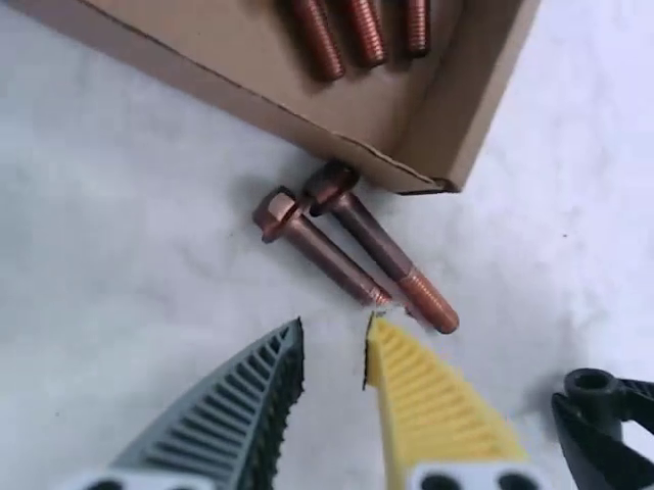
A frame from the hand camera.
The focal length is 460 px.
> Please tell me the depth of the surface at (304,406) as seen from the camera.
A) 161 mm
B) 57 mm
C) 96 mm
A
> 90 mm — is the surface at (324,206) closer than that to the camera?
A) Yes
B) No
B
> Where along the depth axis is the surface at (330,225), counting from the camera?
A) 161 mm
B) 109 mm
C) 349 mm
D) 237 mm
A
> From the surface at (67,357), how far is the surface at (324,206)?
A) 39 mm
B) 92 mm
C) 60 mm
D) 25 mm
B
> What depth does the camera see the surface at (335,80) at?
A) 72 mm
B) 157 mm
B
> what is distance of the surface at (469,52) to the camera
A) 156 mm
B) 90 mm
C) 30 mm
D) 51 mm
A
> Length of the straight line joining the surface at (164,373) and the surface at (469,52)?
A) 421 mm
B) 146 mm
C) 715 mm
D) 248 mm
B
> Quick check: how far is the surface at (330,225) from the surface at (335,80)?
A) 99 mm
B) 49 mm
B
